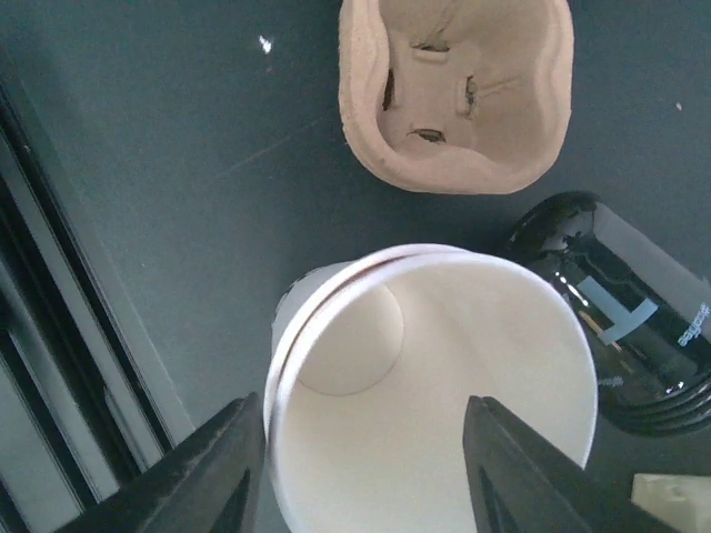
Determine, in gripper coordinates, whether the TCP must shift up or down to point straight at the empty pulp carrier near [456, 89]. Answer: Up.
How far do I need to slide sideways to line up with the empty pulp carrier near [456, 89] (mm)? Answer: Right by 49 millimeters.
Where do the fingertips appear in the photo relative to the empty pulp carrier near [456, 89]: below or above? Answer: Below.
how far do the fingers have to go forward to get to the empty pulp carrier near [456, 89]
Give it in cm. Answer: Approx. 17.4 centimeters.
